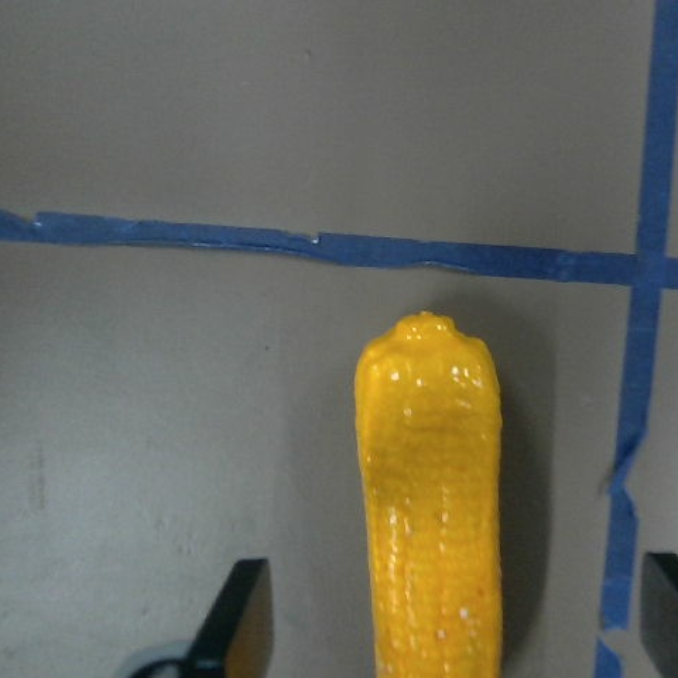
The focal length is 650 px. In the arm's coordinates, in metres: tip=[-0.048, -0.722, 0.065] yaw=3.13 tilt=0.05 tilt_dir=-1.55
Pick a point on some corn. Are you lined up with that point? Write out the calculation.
Corn: pixel (427, 382)
Going straight down, the gripper lands at: (449, 556)
Offset right in the picture: about -0.005 m
Offset up in the picture: about 0.047 m
Picture right, in the arm's axes = (cos(yaw), sin(yaw)) = (cos(3.13), sin(3.13)) = (-1.000, 0.012)
Picture up, in the arm's axes = (-sin(yaw), cos(yaw)) = (-0.012, -1.000)
Move = offset right * picture right + offset up * picture up = -0.005 * (-1.000, 0.012) + 0.047 * (-0.012, -1.000) = (0.004, -0.047) m
Target = tip + move = (-0.048, -0.722) + (0.004, -0.047) = (-0.044, -0.769) m
Length of the move = sqrt(0.004^2 + (-0.047)^2) = 0.047 m
Lined up (within 0.02 m)? 0.047 >= 0.02, so no
